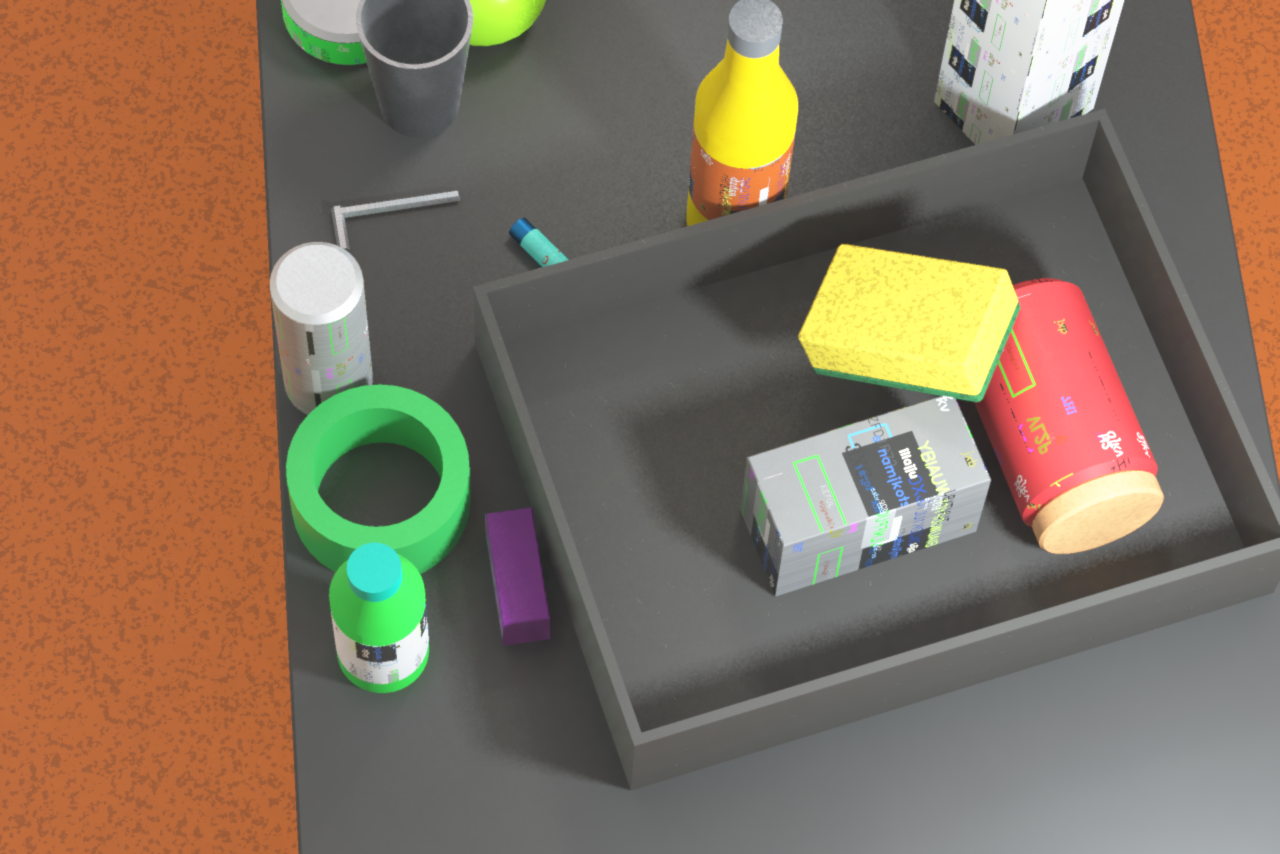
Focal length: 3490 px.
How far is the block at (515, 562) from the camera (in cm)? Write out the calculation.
Real span ≈ 7.7 cm
Opposite edges: (507, 511), (528, 641)
Span in the image = sqrt((528 - 507)^2 + (641 - 511)^2) = 132 px
Depth = focal length * real span / span in the image = 3490 * 7.7 / 132 = 203.6 cm
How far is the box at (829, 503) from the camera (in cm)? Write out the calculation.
Real span ≈ 14.2 cm
Opposite edges: (749, 530), (979, 456)
Span in the image = sqrt((979 - 749)^2 + (530 - 456)^2) = 242 px
Depth = focal length * real span / span in the image = 3490 * 14.2 / 242 = 204.8 cm
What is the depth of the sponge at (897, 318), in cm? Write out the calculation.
Real span ≈ 11.6 cm
Opposite edges: (812, 304), (1007, 338)
Span in the image = sqrt((1007 - 812)^2 + (338 - 304)^2) = 198 px
Depth = focal length * real span / span in the image = 3490 * 11.6 / 198 = 204.5 cm
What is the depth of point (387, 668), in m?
1.986
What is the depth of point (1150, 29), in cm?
222.5
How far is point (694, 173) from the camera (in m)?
2.086
